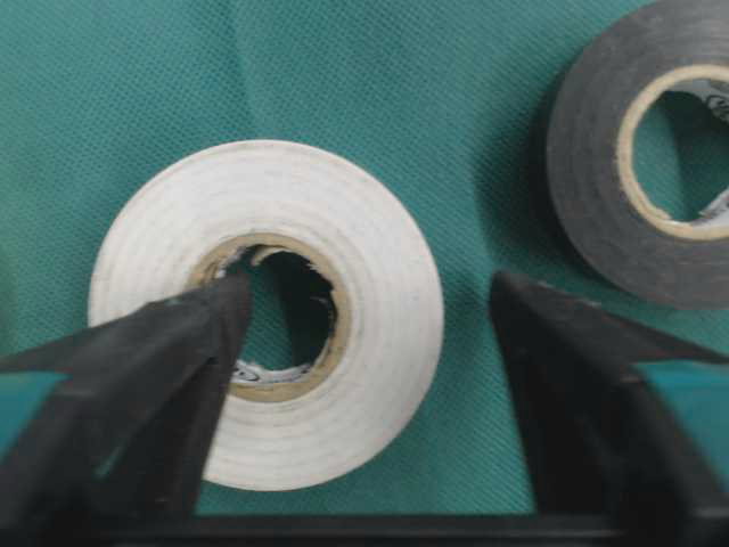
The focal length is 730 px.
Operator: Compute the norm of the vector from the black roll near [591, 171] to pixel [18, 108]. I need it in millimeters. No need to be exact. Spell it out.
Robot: One hundred thirty-three millimetres.
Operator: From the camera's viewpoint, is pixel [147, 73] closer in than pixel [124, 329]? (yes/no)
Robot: No.
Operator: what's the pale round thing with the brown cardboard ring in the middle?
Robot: a roll of white tape
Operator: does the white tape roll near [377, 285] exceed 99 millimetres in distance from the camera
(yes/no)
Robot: Yes.
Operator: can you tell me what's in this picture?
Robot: a dark gripper reaches over a green fabric surface with a white roll of tape and a black roll of tape on it.
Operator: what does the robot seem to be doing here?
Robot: it looks like the gripper is moving in to pick up a roll of tape.
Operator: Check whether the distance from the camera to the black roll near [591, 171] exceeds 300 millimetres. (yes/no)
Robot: No.
